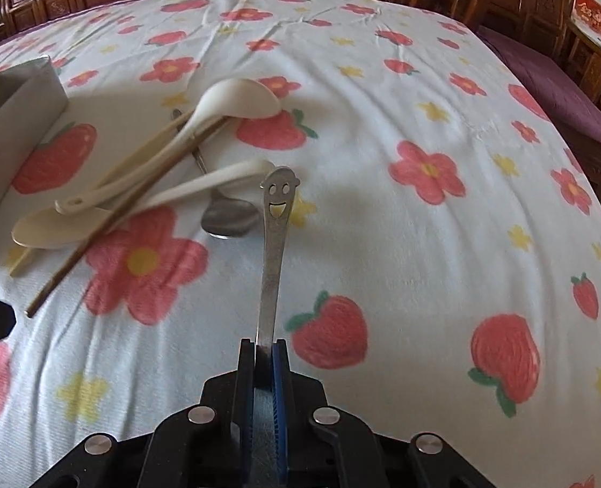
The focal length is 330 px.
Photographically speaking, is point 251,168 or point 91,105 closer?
point 251,168

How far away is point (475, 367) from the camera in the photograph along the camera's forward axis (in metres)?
0.137

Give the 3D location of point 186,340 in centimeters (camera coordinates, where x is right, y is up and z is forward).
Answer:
(-4.9, -4.2, 13.4)

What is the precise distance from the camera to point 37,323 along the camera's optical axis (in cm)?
12.8

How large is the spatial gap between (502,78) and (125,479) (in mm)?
505

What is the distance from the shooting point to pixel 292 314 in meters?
0.145

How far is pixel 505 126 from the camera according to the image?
0.860 ft

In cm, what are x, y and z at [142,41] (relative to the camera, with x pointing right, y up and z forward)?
(-18.4, 25.6, 31.7)

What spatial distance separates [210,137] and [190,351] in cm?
14.2

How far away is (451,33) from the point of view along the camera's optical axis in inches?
16.46

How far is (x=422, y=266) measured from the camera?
165mm

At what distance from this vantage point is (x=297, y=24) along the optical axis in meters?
0.347

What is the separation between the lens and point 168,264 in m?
0.154

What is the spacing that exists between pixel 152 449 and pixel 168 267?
0.349 ft

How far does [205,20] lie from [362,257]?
39.0 cm

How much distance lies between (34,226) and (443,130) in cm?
29.1

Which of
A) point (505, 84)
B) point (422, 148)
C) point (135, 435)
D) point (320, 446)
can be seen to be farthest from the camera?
point (505, 84)

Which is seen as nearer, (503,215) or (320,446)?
(320,446)

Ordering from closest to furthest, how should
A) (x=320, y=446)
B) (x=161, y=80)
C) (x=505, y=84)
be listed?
(x=320, y=446) < (x=161, y=80) < (x=505, y=84)

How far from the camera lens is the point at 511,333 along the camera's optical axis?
148 millimetres

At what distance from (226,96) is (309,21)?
0.833ft

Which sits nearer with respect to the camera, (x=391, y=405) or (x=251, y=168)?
(x=391, y=405)

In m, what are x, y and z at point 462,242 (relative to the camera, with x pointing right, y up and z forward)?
(0.094, 0.002, 0.177)
